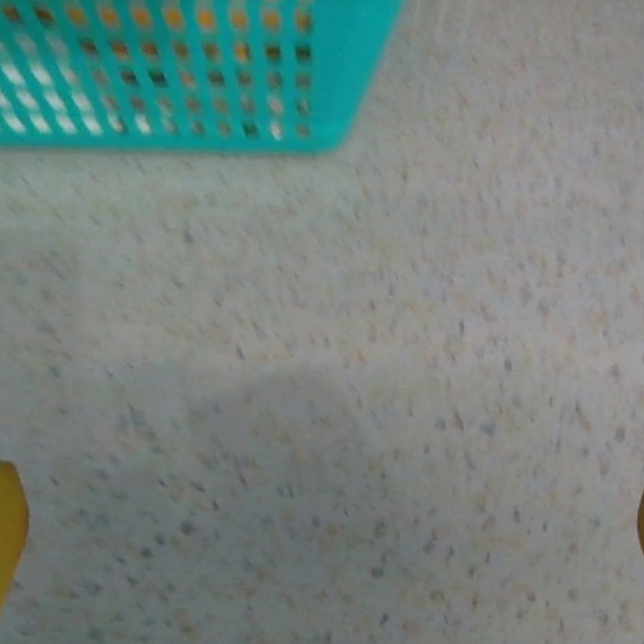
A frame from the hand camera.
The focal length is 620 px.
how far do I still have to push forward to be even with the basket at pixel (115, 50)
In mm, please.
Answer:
156 millimeters.
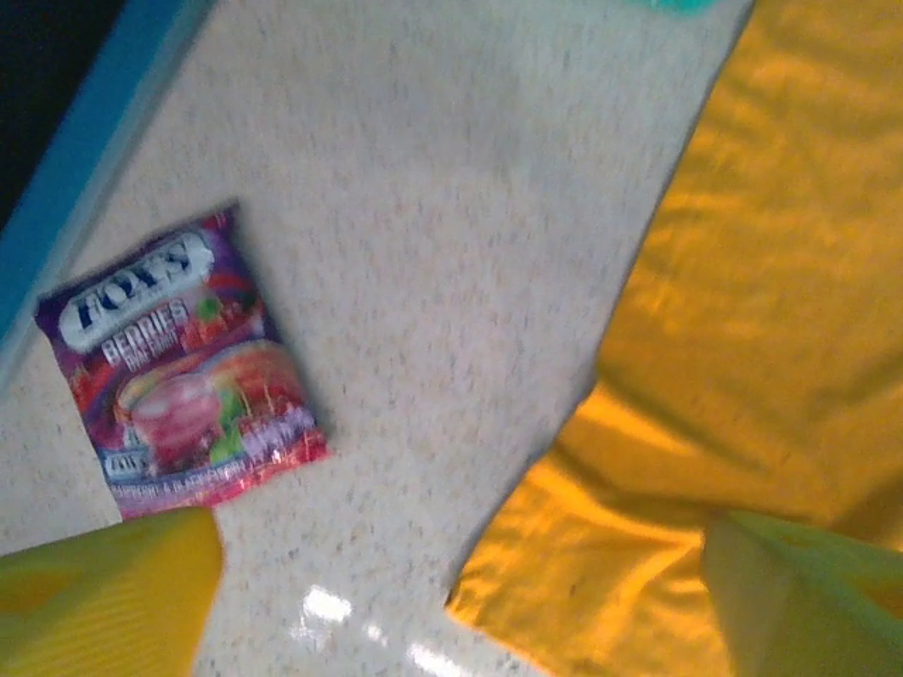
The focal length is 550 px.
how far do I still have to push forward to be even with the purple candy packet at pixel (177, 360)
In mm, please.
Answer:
179 millimeters.
